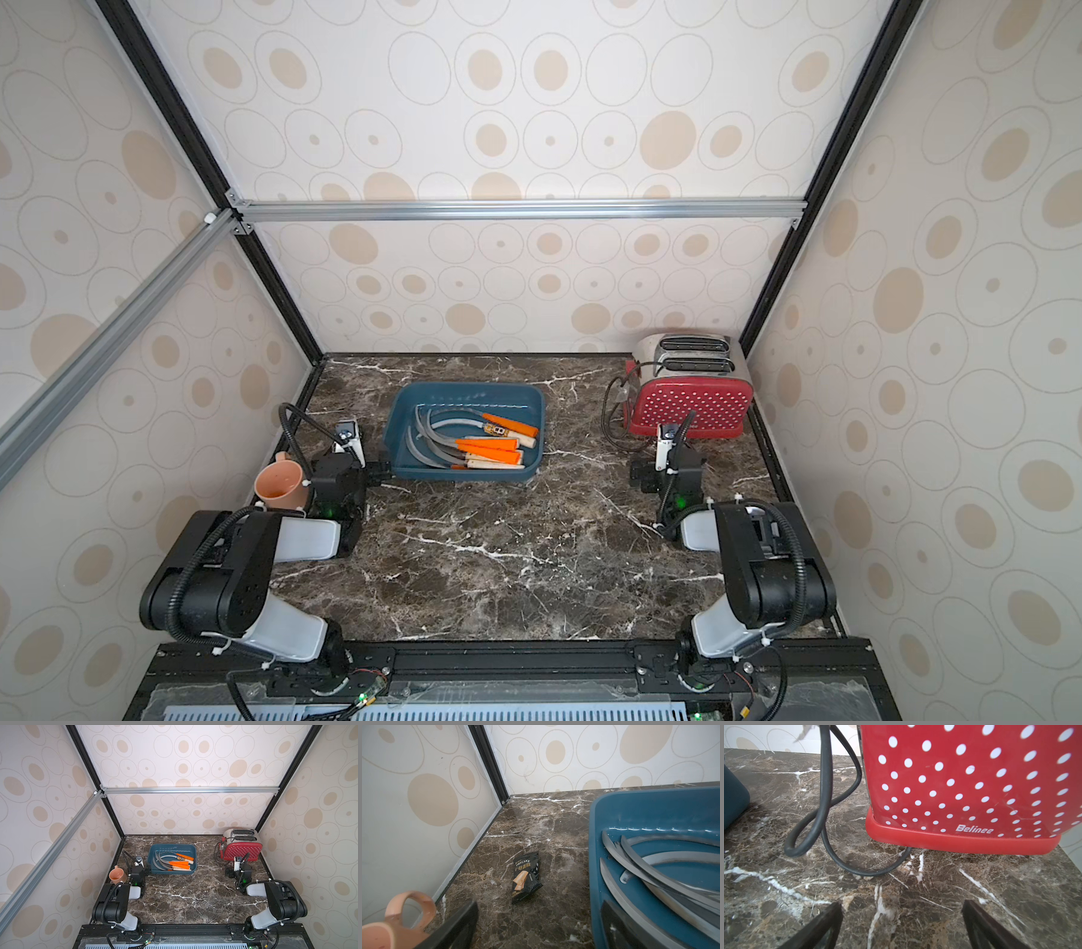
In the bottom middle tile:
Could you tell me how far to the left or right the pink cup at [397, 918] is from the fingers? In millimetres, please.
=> Approximately 138 mm left.
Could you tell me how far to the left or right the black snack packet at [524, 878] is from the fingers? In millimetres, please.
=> Approximately 23 mm left.
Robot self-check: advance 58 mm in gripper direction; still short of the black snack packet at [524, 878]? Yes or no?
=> yes
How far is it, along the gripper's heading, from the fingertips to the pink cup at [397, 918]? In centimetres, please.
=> Roughly 1.2 cm ahead of the tips.
